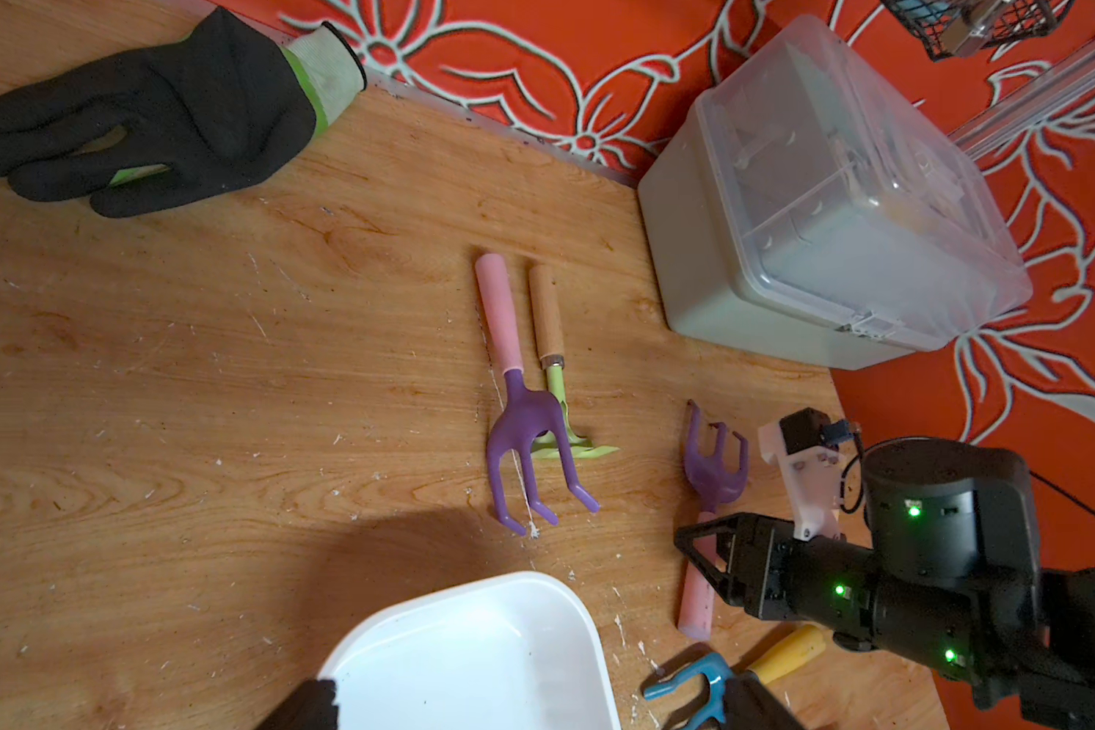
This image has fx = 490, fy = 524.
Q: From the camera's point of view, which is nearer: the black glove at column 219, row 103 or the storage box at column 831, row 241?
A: Should be the black glove.
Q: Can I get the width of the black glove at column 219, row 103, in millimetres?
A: Just about 97 mm.
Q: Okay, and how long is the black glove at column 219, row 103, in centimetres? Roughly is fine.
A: It measures roughly 24 cm.
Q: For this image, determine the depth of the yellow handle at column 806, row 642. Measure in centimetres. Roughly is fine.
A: Approximately 46 cm.
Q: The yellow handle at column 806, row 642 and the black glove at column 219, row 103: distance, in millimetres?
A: ~610 mm
